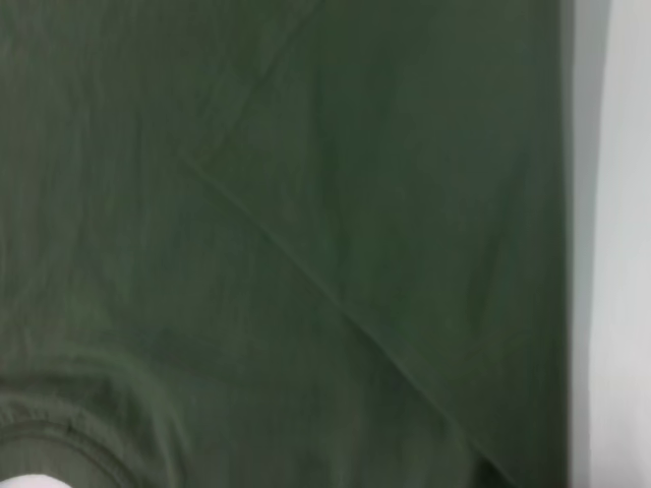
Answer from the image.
The camera depth at point (418,182) is 0.23 metres.
Measured in 3D, the distance from point (415,293) to point (418,182) is 0.04 metres.
Point (362,17) is at a depth of 0.25 metres.
From the viewpoint of this photo, point (127,260) is 0.31 metres away.
Of point (50,471) and point (415,293), the one farther from the camera is point (50,471).
The estimated depth of point (566,336) from the camera is 0.20 metres.
Point (107,254) lies at roughly 0.31 metres from the camera.
